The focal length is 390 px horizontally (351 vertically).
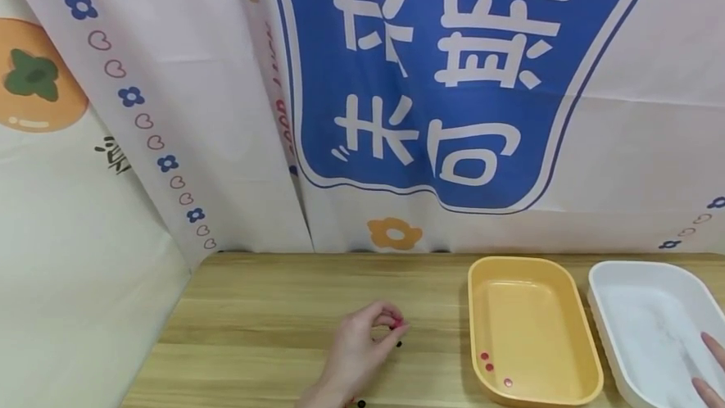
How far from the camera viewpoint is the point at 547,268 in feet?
2.155

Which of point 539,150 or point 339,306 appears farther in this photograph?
point 339,306

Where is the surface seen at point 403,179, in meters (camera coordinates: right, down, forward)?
(0.067, -0.045, 0.634)

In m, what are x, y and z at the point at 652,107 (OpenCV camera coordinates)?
(0.348, -0.129, 0.453)

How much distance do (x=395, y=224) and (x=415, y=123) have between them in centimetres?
24.5

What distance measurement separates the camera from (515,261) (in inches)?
26.17

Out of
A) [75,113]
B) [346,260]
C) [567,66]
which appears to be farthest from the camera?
[346,260]

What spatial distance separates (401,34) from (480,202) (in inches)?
12.74

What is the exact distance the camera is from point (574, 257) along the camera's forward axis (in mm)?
725

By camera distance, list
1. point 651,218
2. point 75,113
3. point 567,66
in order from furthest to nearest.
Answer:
point 651,218 > point 75,113 > point 567,66

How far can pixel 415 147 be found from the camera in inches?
22.79

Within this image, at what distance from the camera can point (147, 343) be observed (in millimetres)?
671

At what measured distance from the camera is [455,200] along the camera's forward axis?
0.637m

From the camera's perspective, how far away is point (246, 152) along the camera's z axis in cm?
61.2

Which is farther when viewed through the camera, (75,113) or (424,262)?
(424,262)

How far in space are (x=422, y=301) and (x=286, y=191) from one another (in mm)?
318

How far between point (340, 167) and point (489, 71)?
289mm

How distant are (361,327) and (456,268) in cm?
31.9

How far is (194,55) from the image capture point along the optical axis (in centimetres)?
48.5

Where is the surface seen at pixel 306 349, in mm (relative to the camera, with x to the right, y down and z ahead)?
(-91, 262, 664)

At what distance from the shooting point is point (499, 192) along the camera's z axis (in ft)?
1.953

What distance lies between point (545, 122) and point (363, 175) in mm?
289

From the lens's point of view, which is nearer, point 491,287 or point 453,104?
point 453,104
